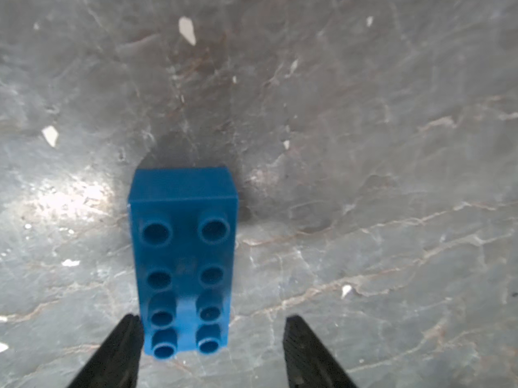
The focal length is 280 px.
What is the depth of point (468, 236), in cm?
12.8
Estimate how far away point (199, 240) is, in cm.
8.2
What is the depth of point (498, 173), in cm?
11.4
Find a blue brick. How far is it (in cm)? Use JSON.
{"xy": [183, 202], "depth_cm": 7.8}
